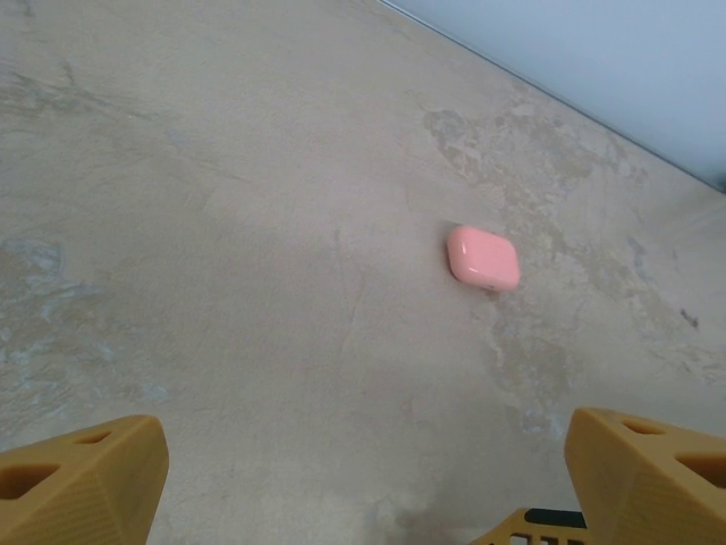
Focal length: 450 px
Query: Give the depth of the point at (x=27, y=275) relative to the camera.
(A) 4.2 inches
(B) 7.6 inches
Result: B
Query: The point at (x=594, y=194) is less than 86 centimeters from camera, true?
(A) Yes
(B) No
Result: A
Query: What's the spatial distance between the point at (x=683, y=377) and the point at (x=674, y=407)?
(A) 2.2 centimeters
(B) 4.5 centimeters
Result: B
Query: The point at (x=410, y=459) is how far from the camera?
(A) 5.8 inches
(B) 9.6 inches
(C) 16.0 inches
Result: B
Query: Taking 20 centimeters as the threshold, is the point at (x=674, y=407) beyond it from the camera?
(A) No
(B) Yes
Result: B
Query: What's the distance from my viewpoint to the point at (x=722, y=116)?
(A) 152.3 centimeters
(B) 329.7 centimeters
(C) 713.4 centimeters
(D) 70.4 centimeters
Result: D
